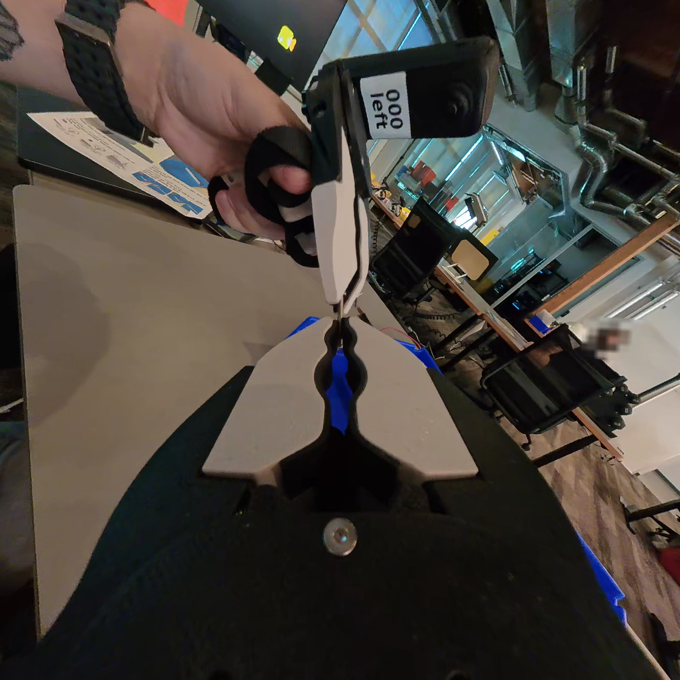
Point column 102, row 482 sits 22.4 centimeters from the camera.
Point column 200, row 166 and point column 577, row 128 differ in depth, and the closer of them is point column 200, row 166.
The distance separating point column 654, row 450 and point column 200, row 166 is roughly 737.5 centimeters.
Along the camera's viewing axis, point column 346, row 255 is 14.1 centimeters out.
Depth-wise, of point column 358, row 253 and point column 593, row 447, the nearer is point column 358, row 253.
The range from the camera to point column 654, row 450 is 481.4 centimeters.
